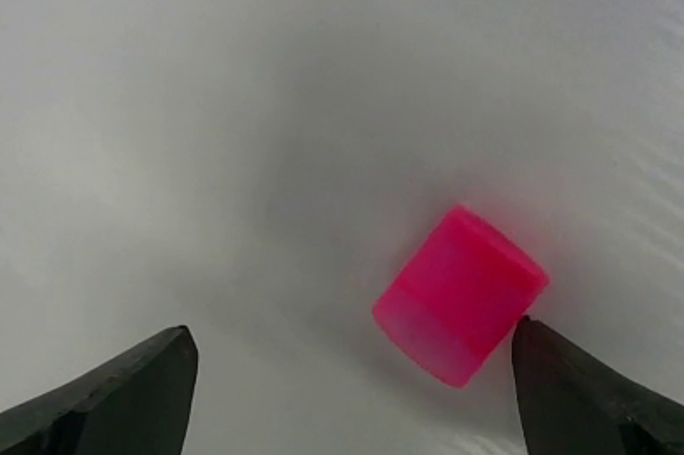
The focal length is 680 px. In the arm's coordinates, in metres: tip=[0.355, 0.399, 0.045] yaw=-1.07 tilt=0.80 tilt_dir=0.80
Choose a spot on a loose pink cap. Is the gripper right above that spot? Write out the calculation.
Loose pink cap: at (459, 295)
Where the gripper would land: (370, 327)
Gap right in the picture ≈ 0.023 m
Gap up in the picture ≈ 0.010 m
Picture right, in the arm's axes = (cos(yaw), sin(yaw)) = (cos(-1.07), sin(-1.07)) = (0.480, -0.877)
Picture up, in the arm's axes = (-sin(yaw), cos(yaw)) = (0.877, 0.480)
Move = gap right * picture right + gap up * picture up = 0.023 * (0.480, -0.877) + 0.010 * (0.877, 0.480) = (0.020, -0.015) m
New position = tip + move = (0.355, 0.399) + (0.020, -0.015) = (0.375, 0.384) m
Distance to move = sqrt(0.020^2 + (-0.015)^2) = 0.025 m
Lined up (within 0.02 m)? 0.025 >= 0.02, so no
